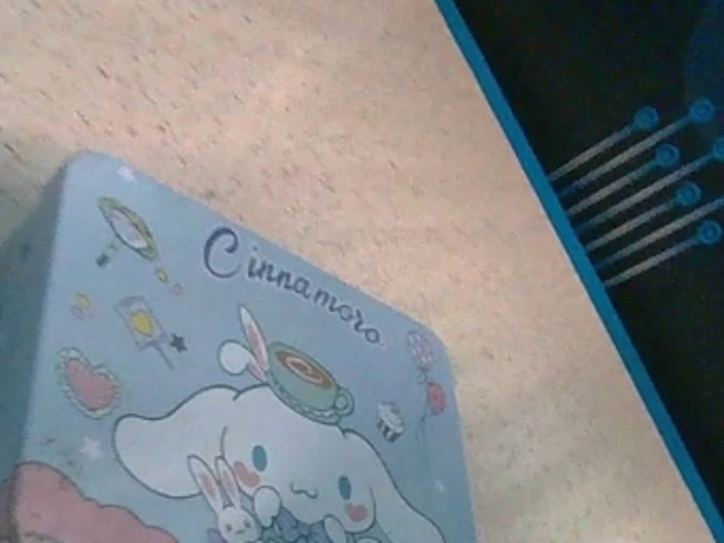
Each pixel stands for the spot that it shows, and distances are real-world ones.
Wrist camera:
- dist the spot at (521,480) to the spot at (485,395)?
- The distance is about 5.4 cm.
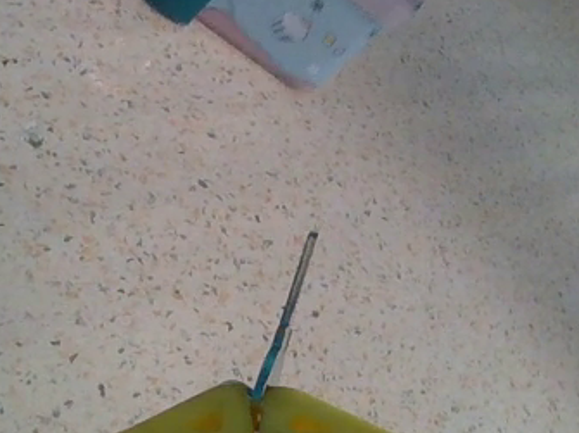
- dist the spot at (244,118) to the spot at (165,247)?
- The distance is about 8.4 cm.
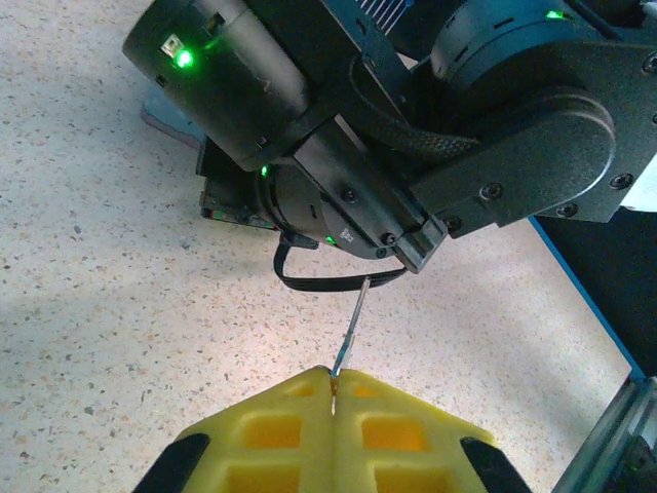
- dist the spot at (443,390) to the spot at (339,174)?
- The distance is about 26.6 cm.
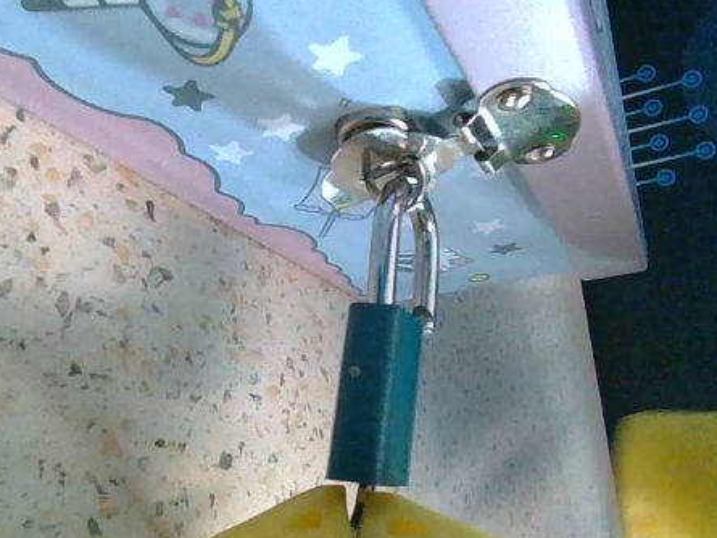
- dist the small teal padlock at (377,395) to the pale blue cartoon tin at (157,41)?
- The distance is about 5.3 cm.
